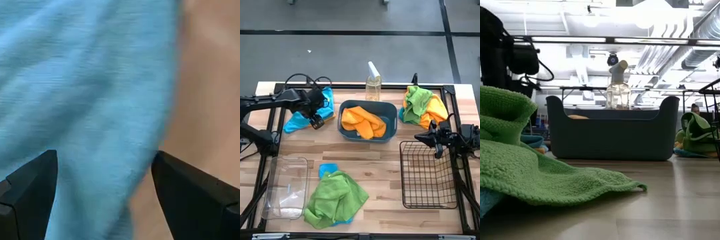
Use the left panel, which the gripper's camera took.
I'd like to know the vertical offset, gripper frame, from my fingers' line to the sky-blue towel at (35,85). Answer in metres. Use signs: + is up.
+0.031
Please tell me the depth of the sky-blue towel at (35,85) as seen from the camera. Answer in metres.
0.126
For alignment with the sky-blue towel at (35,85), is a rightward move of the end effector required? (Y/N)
N.
